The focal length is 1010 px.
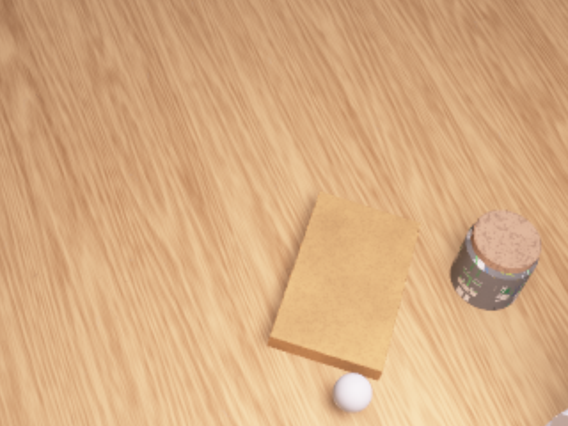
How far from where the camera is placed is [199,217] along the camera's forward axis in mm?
1201

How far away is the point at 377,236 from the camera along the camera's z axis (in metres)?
1.19

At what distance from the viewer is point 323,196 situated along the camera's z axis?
1.22 metres

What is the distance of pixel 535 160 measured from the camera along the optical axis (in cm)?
133.0

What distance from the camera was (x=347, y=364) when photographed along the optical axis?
1.09 meters

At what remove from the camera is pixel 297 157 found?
1276 mm

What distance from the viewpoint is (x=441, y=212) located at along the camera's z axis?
1256mm
